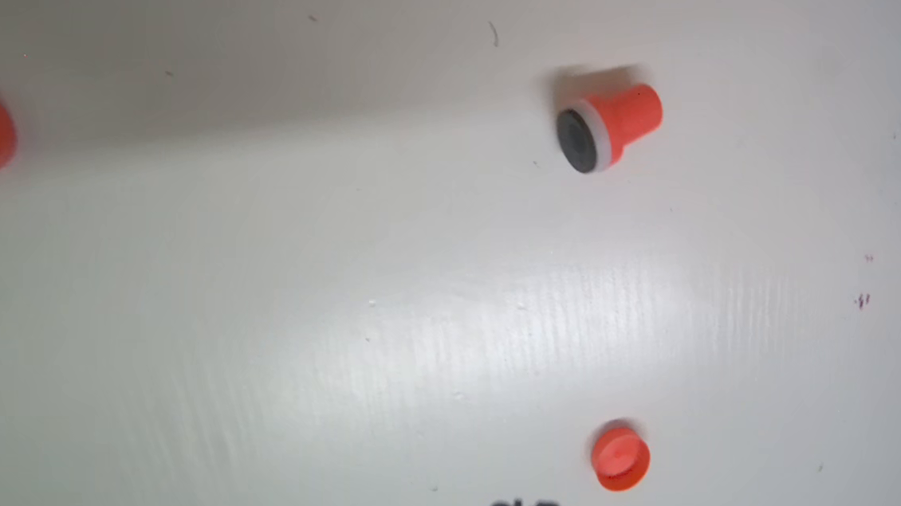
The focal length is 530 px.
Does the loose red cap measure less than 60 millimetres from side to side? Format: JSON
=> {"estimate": true}
